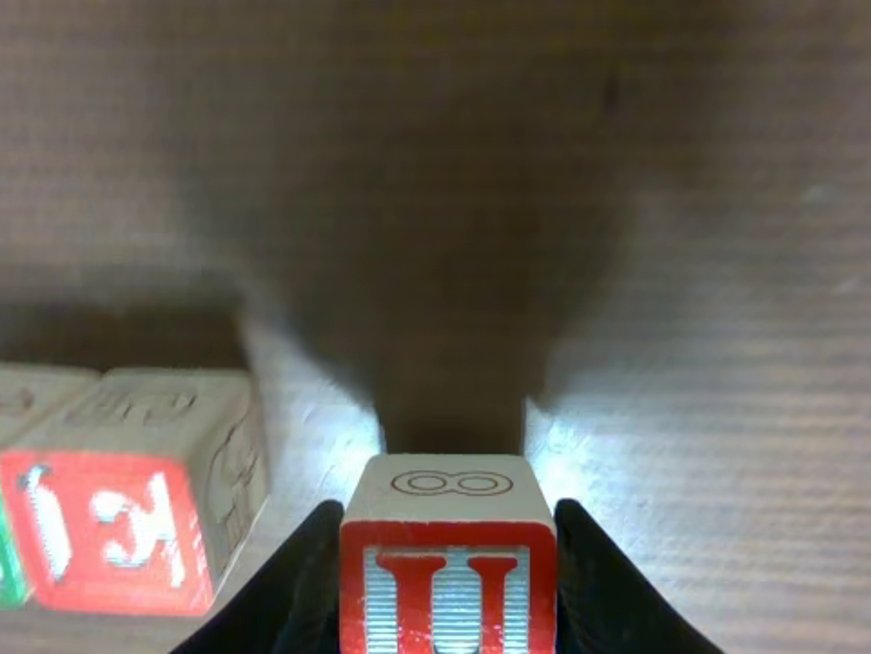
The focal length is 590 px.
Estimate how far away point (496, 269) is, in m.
0.104
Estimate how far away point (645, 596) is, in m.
0.064
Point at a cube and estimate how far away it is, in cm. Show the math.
Position in the image: (447, 527)
Edge pixels: (342, 554), (556, 554)
Size in pixels = 556 - 342 = 214 px
True size ≈ 2.8 cm
Distance from the camera = focal length × true size / size in pixels = 590 × 2.8 / 214 = 7.7 cm
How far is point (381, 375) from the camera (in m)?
0.112
